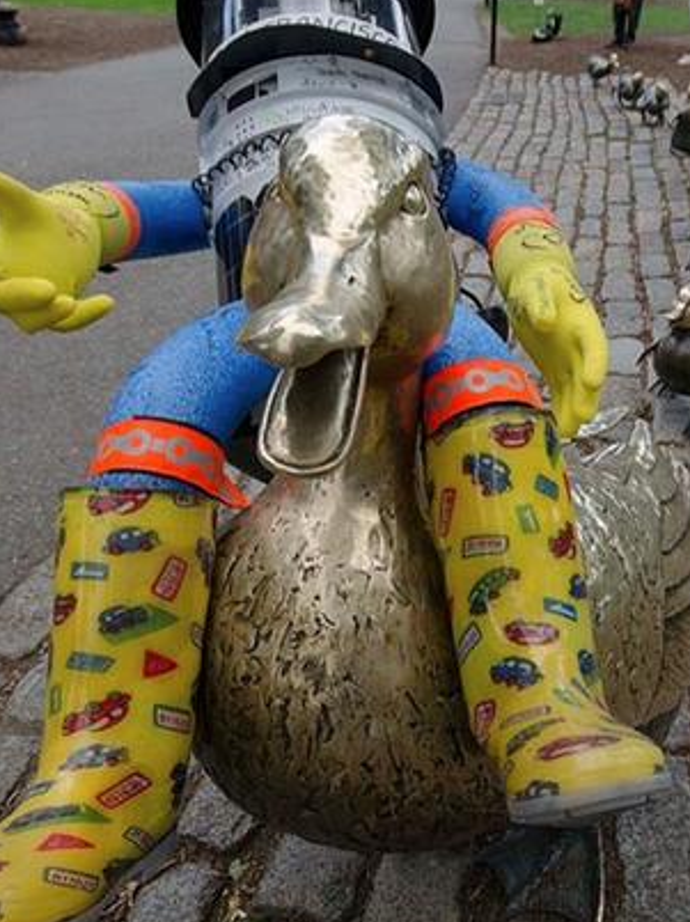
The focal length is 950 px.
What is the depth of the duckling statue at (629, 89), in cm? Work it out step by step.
Endpoints: (629, 72), (629, 108)
Real size ≈ 30.9 cm
Apparent size = 108 - 72 = 36 px
Depth = focal length * real size / apparent size = 950 * 30.9 / 36 = 815.4 cm
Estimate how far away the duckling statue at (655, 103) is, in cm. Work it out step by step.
Endpoints: (654, 80), (654, 126)
Real size ≈ 36.7 cm
Apparent size = 126 - 80 = 46 px
Depth = focal length * real size / apparent size = 950 * 36.7 / 46 = 757.9 cm
